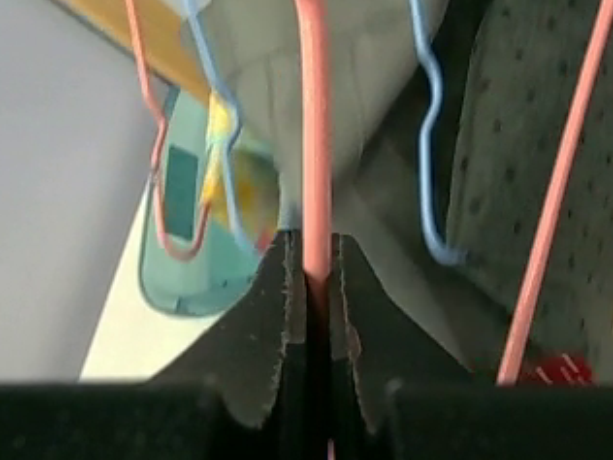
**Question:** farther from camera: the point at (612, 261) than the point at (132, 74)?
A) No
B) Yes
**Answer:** A

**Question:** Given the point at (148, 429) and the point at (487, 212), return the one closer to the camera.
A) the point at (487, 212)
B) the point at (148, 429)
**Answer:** B

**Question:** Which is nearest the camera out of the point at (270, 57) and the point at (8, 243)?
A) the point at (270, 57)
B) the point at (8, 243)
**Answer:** A

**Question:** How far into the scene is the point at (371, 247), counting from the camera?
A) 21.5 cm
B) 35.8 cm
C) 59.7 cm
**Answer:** B

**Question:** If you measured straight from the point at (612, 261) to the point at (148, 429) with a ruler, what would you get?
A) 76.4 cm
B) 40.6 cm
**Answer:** B

